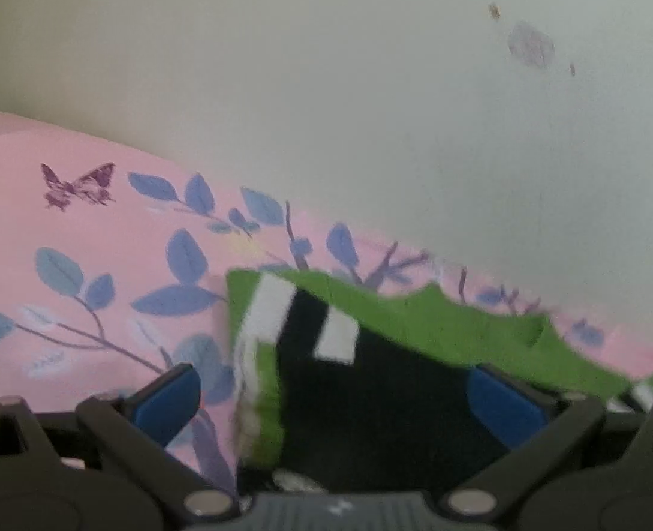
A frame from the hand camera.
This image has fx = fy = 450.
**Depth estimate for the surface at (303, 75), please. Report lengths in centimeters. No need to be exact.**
~31 cm.

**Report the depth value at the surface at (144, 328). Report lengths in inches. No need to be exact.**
~9 in.

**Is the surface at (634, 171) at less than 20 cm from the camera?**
Nope.

